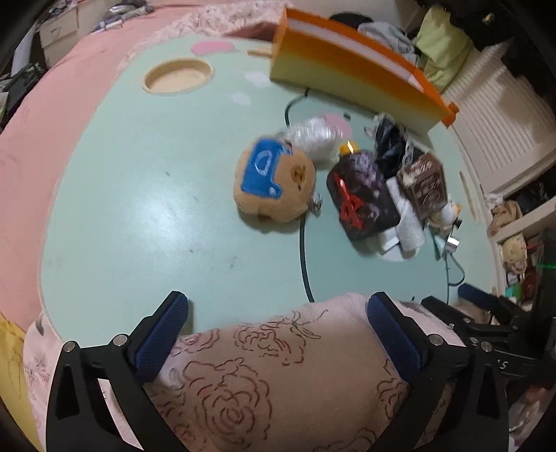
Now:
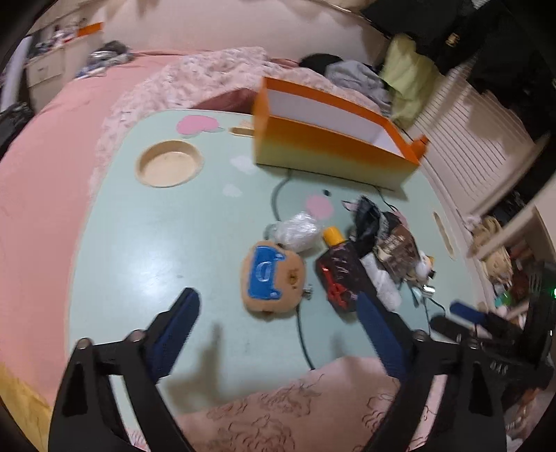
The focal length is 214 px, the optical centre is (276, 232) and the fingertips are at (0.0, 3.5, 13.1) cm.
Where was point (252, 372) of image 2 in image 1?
[234, 297]
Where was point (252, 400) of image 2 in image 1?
[226, 333]
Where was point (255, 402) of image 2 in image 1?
[230, 337]
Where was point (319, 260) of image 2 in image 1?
[333, 171]
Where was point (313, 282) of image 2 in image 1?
[323, 194]
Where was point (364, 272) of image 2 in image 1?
[385, 188]
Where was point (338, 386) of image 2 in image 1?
[345, 330]
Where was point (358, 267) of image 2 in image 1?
[379, 181]
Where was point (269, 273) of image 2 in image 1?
[269, 166]
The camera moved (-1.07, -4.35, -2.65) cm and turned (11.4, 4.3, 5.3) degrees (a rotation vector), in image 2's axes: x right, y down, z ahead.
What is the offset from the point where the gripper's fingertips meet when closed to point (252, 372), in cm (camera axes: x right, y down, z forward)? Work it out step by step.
In image 1: (234, 297)
Lens distortion: too large to triangulate
Depth by eye ~ 14.1 cm
Right of the camera ~ -1.9 cm
Down from the camera ~ 10.9 cm
From the fingertips = (right, down, depth) - fingertips = (-1.9, 10.9, 14.1) - (0.0, 3.5, 13.1) = (-1.9, 7.4, 1.0) cm
Would the fingertips close on that exact spot? no
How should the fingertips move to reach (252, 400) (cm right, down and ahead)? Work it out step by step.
In image 1: (226, 333)
Lens distortion: too large to triangulate
Depth by eye ~ 11.5 cm
Right of the camera ~ -1.7 cm
Down from the camera ~ 11.7 cm
From the fingertips = (right, down, depth) - fingertips = (-1.7, 11.7, 11.5) - (0.0, 3.5, 13.1) = (-1.7, 8.2, -1.6) cm
Would the fingertips close on that exact spot? no
